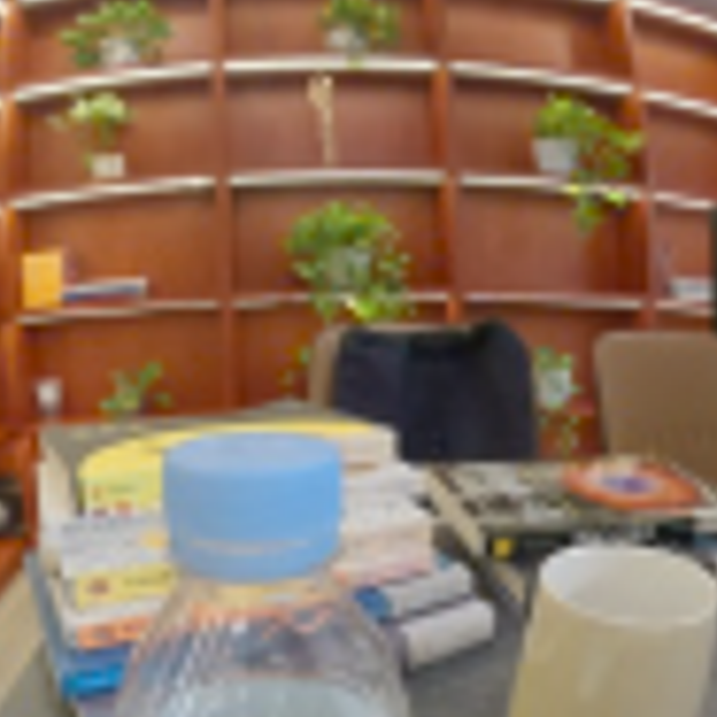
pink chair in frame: False.
the spot at (227, 520) camera range: 0.09 metres.
pixel of the cream-coloured cup: (612, 682)
the plant at (343, 265) distance from lens: 2.29 metres.
